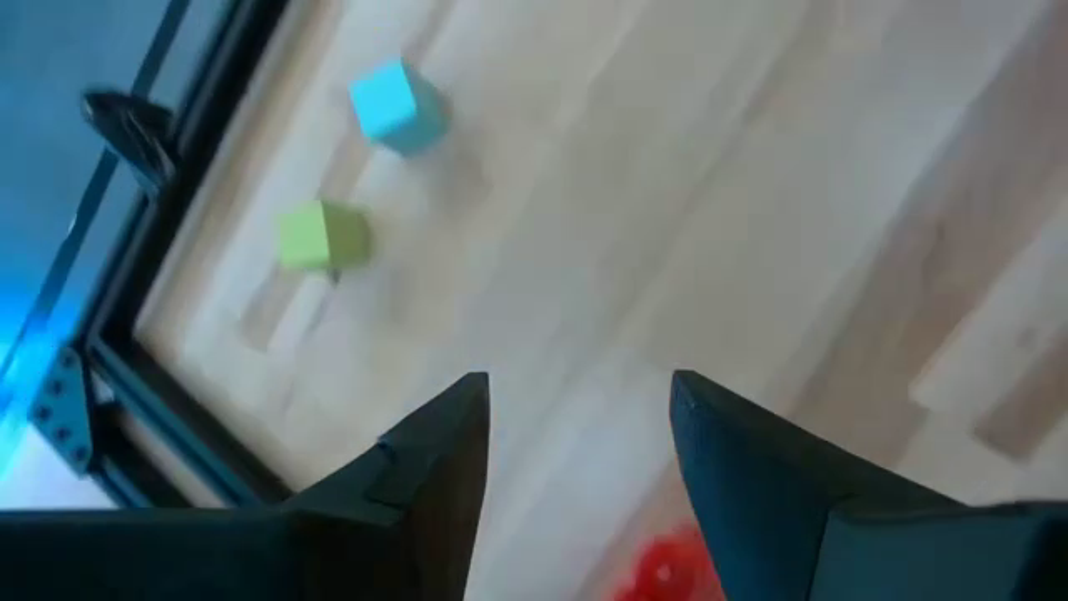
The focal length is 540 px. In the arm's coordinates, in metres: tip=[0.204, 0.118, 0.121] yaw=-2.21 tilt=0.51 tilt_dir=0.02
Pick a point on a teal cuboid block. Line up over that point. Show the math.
Teal cuboid block: pixel (397, 102)
Where the gripper would land: (662, 361)
Offset right in the image: about -0.113 m
Offset up in the image: about 0.118 m
Image right, in the arm's axes = (cos(yaw), sin(yaw)) = (cos(-2.21), sin(-2.21)) = (-0.597, -0.803)
Image up, in the arm's axes = (-sin(yaw), cos(yaw)) = (0.803, -0.597)
Move = offset right * image right + offset up * image up = -0.113 * (-0.597, -0.803) + 0.118 * (0.803, -0.597) = (0.162, 0.020) m
Goal = tip + move = (0.204, 0.118) + (0.162, 0.020) = (0.366, 0.138) m
Distance to move = sqrt(0.162^2 + 0.020^2) = 0.163 m
Lined up to begin with (within 0.02 m)? 0.163 >= 0.02, so no
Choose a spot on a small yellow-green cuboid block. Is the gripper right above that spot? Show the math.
Small yellow-green cuboid block: pixel (324, 232)
Where the gripper would land: (662, 361)
Offset right in the image: about -0.155 m
Offset up in the image: about 0.061 m
Image right, in the arm's axes = (cos(yaw), sin(yaw)) = (cos(-2.21), sin(-2.21)) = (-0.597, -0.803)
Image up, in the arm's axes = (-sin(yaw), cos(yaw)) = (0.803, -0.597)
Move = offset right * image right + offset up * image up = -0.155 * (-0.597, -0.803) + 0.061 * (0.803, -0.597) = (0.142, 0.088) m
Goal = tip + move = (0.204, 0.118) + (0.142, 0.088) = (0.346, 0.206) m
Distance to move = sqrt(0.142^2 + 0.088^2) = 0.167 m
Lined up (within 0.02 m)? 0.167 >= 0.02, so no
